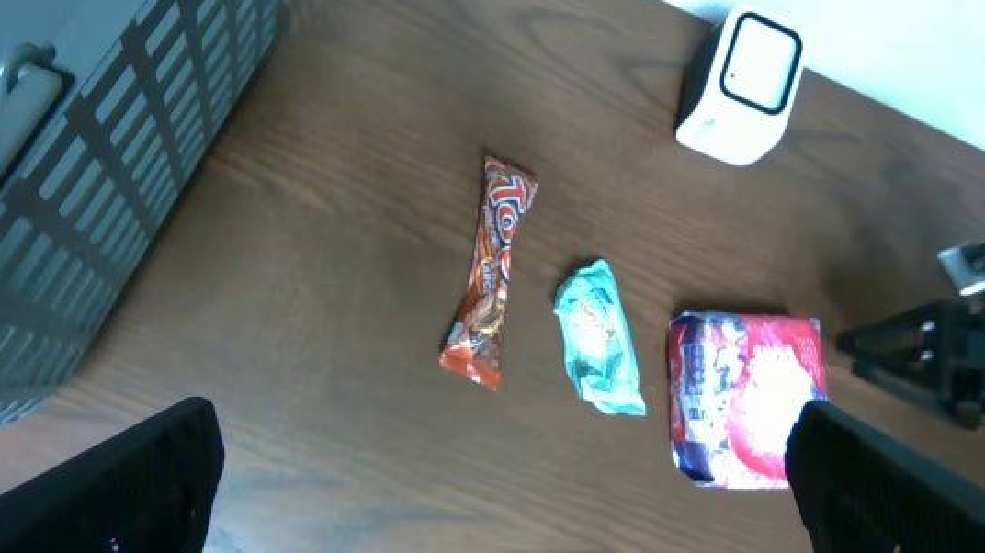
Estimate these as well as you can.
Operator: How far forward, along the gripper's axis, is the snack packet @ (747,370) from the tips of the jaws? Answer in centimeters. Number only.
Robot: 29.3
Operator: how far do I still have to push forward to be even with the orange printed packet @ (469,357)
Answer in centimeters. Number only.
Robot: 29.1
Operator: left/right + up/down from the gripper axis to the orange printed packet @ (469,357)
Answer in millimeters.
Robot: left by 23 and down by 218
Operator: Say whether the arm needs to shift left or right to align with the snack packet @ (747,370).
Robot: right
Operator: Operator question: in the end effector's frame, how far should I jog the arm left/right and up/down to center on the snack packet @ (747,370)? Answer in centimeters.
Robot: right by 19.1 and down by 23.3
